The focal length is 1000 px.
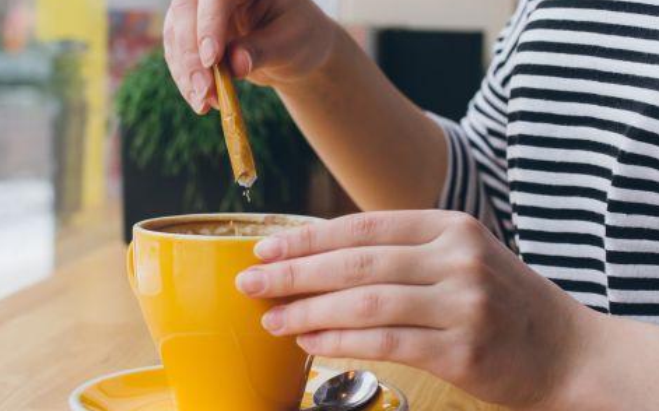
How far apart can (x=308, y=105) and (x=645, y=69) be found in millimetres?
314

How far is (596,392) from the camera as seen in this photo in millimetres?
566

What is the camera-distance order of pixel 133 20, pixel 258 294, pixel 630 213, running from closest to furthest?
pixel 258 294, pixel 630 213, pixel 133 20

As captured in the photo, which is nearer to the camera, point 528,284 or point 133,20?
point 528,284

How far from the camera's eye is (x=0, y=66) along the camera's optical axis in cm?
195

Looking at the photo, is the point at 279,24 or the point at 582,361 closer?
the point at 582,361

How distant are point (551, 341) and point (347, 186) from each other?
50 centimetres

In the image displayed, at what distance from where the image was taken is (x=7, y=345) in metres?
0.79

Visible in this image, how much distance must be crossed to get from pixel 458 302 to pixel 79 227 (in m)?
1.39

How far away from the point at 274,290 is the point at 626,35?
432mm

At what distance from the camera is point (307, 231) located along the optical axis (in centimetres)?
53

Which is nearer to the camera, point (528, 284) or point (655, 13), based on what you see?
point (528, 284)

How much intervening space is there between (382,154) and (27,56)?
3.95 ft

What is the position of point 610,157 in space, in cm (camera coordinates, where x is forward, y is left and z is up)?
(80, -23, 4)

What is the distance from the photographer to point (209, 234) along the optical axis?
619 mm

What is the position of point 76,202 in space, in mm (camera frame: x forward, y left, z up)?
(2015, 504, 7)

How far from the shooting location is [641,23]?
0.80m

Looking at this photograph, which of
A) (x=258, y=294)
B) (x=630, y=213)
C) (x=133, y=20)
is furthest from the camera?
(x=133, y=20)

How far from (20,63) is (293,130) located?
2.85 ft

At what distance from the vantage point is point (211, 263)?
1.78ft

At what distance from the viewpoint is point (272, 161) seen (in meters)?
1.32

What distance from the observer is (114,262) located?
1.15m

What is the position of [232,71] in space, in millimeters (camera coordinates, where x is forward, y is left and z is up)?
(723, 70, 96)
